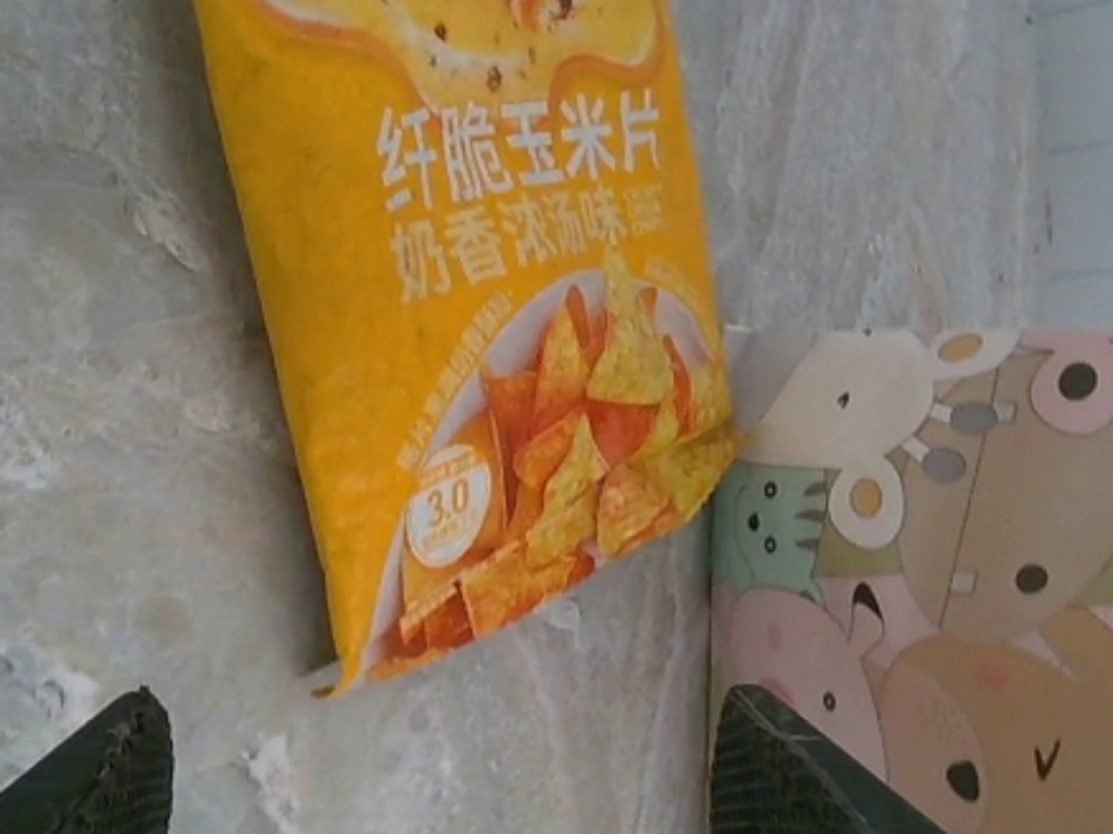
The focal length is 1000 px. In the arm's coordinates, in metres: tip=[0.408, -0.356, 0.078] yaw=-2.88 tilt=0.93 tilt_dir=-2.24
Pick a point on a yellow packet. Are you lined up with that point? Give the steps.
Yellow packet: pixel (471, 242)
Going straight down, the gripper lands at: (95, 640)
Error right in the image ≈ 0.056 m
Error up in the image ≈ 0.062 m
Image right, in the arm's axes = (cos(yaw), sin(yaw)) = (cos(-2.88), sin(-2.88)) = (-0.966, -0.259)
Image up, in the arm's axes = (-sin(yaw), cos(yaw)) = (0.259, -0.966)
Move = error right × image right + error up × image up = 0.056 × (-0.966, -0.259) + 0.062 × (0.259, -0.966) = (-0.038, -0.074) m
New position = tip + move = (0.408, -0.356) + (-0.038, -0.074) = (0.370, -0.430) m
Length of the move = √((-0.038)² + (-0.074)²) = 0.083 m
Lined up (within 0.02 m)? 0.083 ≥ 0.02, so no
